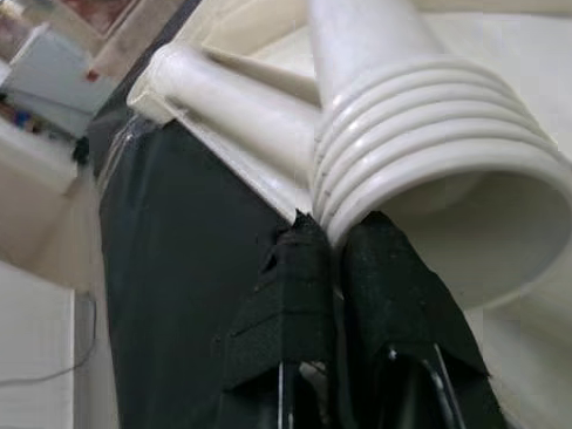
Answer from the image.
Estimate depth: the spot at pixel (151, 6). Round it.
100 cm
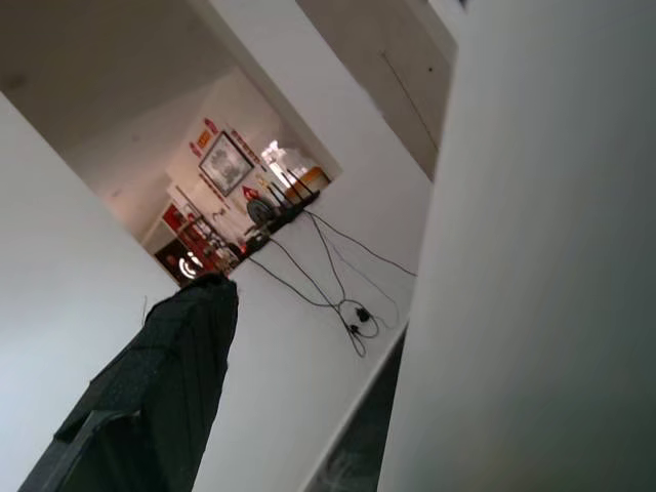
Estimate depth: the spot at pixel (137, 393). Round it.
6 cm
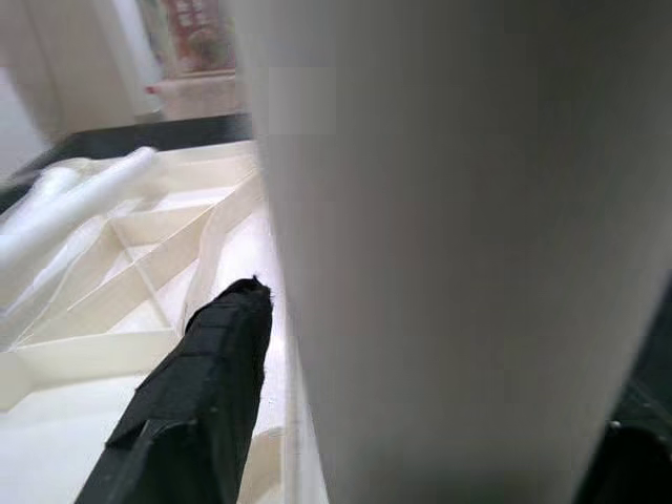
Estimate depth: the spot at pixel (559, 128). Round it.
5 cm
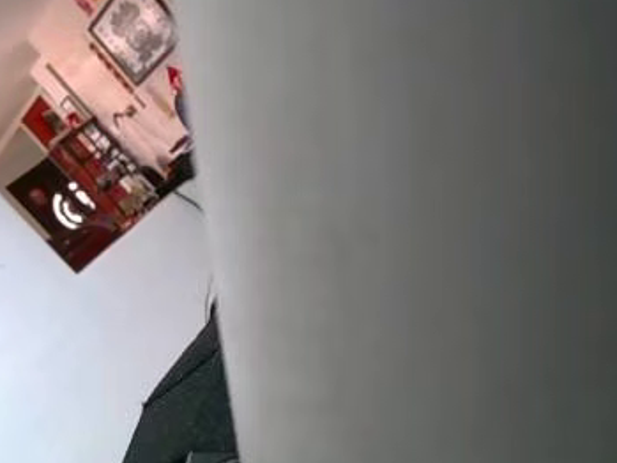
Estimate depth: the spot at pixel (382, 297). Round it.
5 cm
